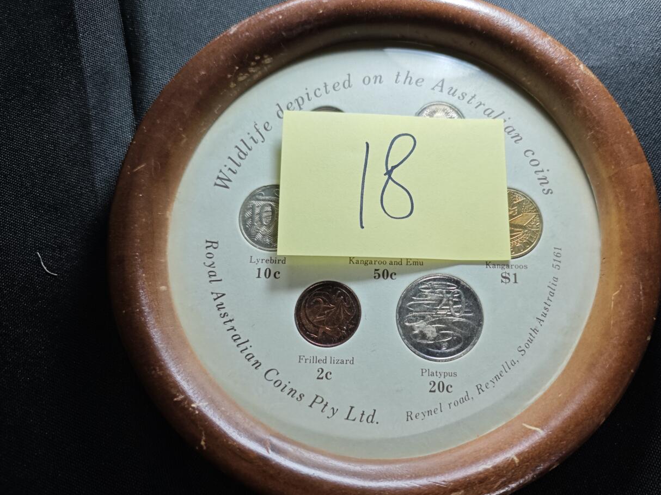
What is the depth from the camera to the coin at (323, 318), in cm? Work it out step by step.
Edge pixels: (294, 314), (361, 314)
Real size across the line of sight ≈ 2.2 cm
Size in pixels = 361 − 294 = 67 px
Focal length ≈ 530 px
Distance from the camera = focal length × real size / size in pixels = 530 × 2.2 / 67 = 17.4 cm
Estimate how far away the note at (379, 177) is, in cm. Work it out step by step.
Edge pixels: (280, 183), (507, 191)
Real size across the line of sight ≈ 7.6 cm
Size in pixels = √((507 − 280)² + (191 − 183)²) = 227 px
Distance from the camera = focal length × real size / size in pixels = 530 × 7.6 / 227 = 17.7 cm
